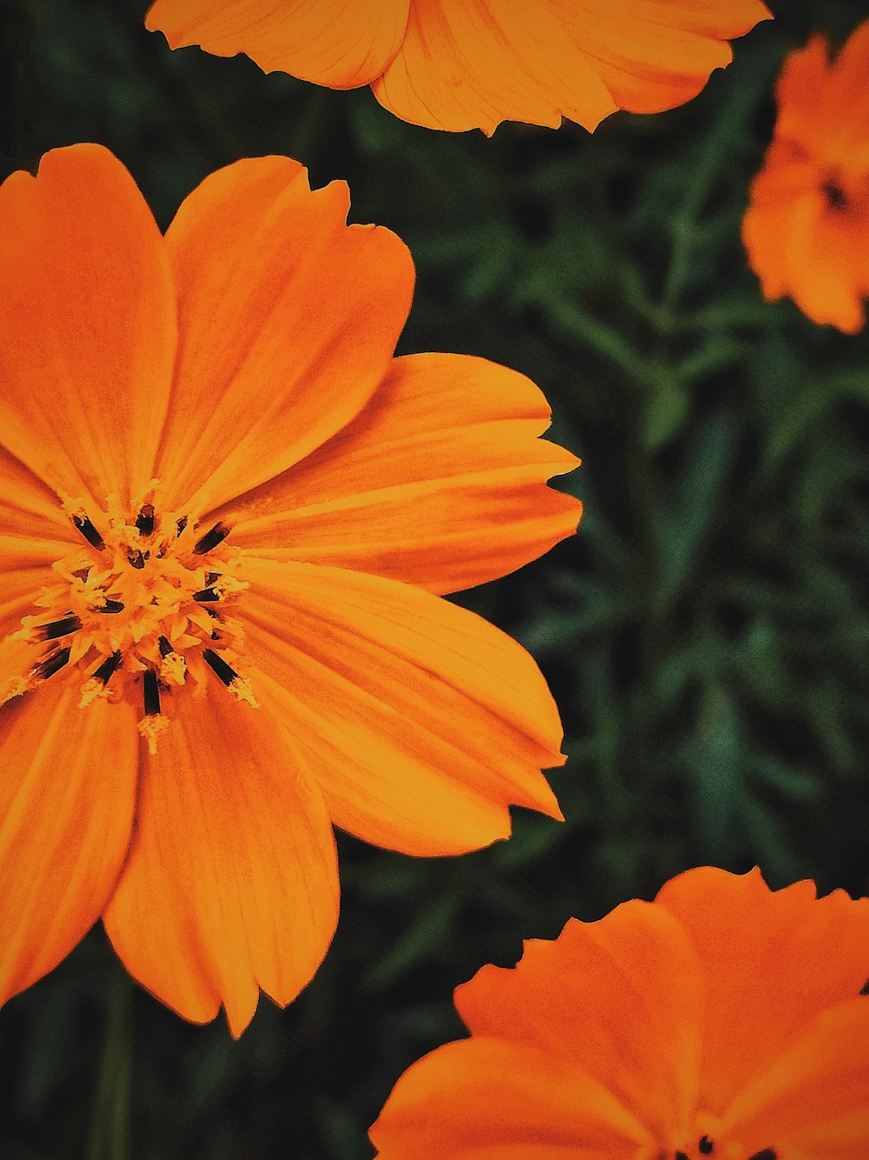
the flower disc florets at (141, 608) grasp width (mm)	15
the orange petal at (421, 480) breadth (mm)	13
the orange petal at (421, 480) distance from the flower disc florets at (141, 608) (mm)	17
